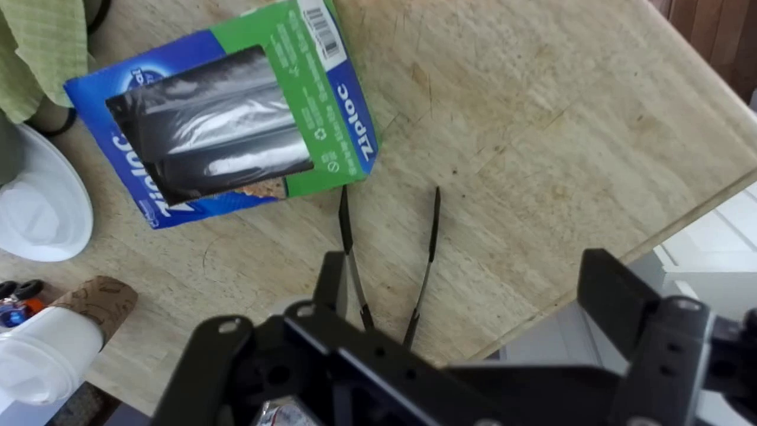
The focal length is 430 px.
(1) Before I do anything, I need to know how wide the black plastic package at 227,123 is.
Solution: 3.5 inches
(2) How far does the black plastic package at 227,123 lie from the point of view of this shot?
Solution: 12.0 inches
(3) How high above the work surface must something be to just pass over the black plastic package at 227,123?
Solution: 3.2 inches
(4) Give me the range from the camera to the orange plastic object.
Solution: 20.7 inches
